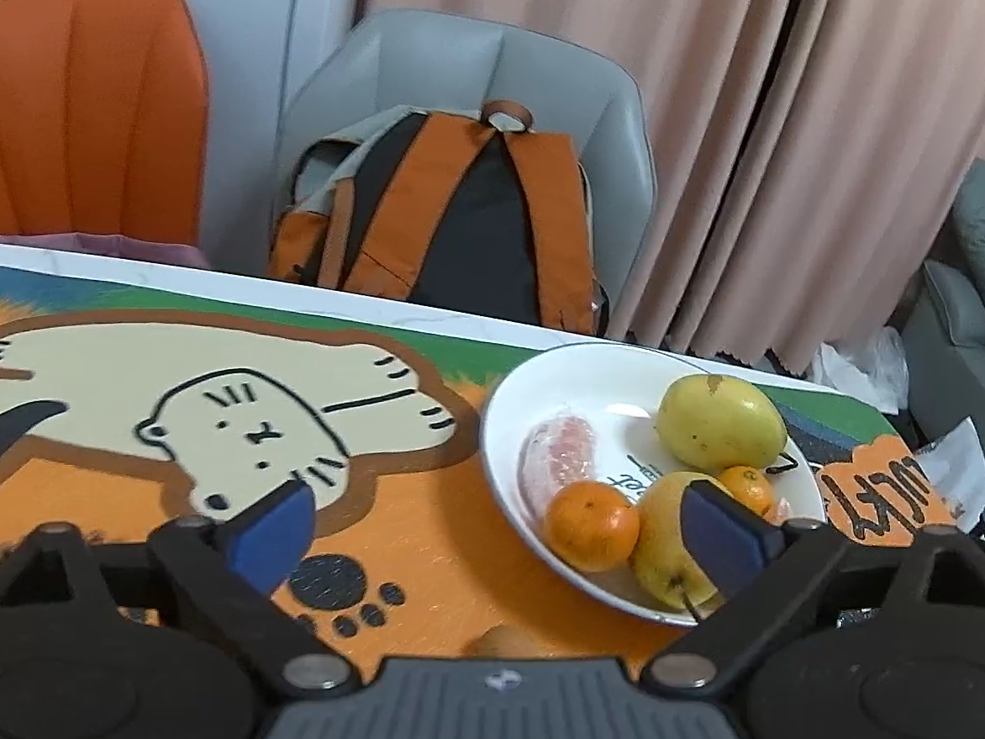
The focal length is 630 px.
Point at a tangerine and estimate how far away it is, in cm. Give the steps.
Position in the image: (592, 524)
Endpoints: (567, 562), (617, 488)
Size in the image = √((617 - 567)² + (562 - 488)²) = 89 px
Physical size ≈ 3.9 cm
Distance from the camera = focal length × physical size / size in the image = 630 × 3.9 / 89 = 27.6 cm
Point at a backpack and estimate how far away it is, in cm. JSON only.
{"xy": [434, 209], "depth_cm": 64.8}
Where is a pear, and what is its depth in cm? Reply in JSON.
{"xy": [663, 566], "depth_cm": 24.8}
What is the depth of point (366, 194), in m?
0.65
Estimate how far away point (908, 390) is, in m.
1.67
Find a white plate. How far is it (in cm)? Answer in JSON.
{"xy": [607, 383], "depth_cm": 38.9}
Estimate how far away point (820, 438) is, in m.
0.44
